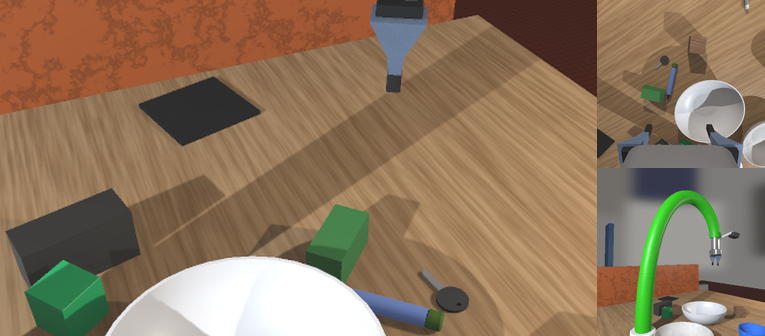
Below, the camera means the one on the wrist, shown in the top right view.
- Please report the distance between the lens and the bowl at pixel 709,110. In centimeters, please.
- 42.2 centimeters
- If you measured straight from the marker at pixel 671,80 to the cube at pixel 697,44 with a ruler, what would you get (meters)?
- 0.122 meters
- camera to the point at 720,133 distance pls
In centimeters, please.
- 40.4 centimeters
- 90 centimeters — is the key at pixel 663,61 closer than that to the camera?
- yes
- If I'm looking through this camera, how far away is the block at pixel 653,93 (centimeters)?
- 36.8 centimeters
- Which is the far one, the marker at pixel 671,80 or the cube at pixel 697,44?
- the marker
